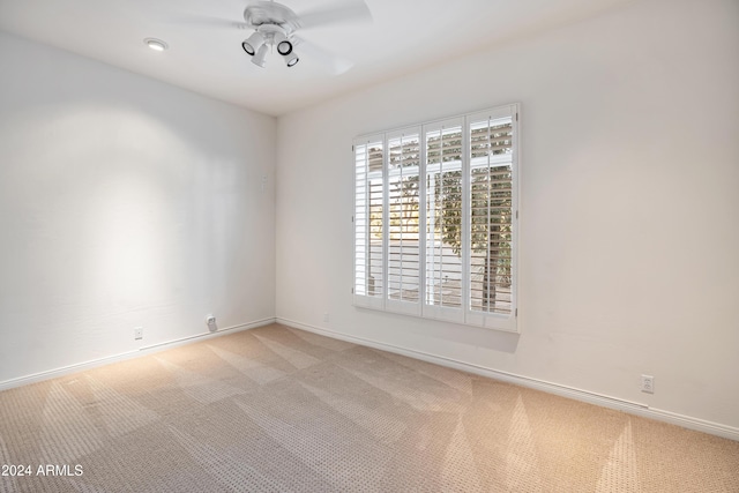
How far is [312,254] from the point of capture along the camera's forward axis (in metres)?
4.34

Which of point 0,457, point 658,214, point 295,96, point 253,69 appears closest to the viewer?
point 0,457

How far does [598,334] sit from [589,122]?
5.05 ft

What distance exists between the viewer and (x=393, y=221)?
3.54 metres

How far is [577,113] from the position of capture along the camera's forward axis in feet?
8.59

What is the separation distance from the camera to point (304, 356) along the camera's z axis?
353cm

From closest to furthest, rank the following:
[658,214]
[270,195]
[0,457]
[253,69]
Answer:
[0,457], [658,214], [253,69], [270,195]

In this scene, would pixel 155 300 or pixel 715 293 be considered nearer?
pixel 715 293

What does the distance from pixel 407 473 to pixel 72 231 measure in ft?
10.9

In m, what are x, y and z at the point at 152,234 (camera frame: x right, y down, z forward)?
(-2.21, -0.12, 3.60)

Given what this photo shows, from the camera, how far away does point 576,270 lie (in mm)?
2641

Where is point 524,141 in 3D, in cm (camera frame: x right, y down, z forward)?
(124, -84, 282)

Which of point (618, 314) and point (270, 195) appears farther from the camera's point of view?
point (270, 195)

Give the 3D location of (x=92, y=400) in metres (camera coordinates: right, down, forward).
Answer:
(-2.05, 1.14, 2.61)

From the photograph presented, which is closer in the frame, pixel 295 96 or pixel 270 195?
pixel 295 96

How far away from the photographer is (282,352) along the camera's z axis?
11.9 feet

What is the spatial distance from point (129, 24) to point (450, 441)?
366 cm

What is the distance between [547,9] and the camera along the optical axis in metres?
2.46

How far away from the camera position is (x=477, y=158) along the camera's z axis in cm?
298

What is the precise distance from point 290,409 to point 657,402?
2.50m

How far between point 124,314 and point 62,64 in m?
2.27

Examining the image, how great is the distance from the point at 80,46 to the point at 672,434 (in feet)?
17.1

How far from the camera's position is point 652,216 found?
7.77ft
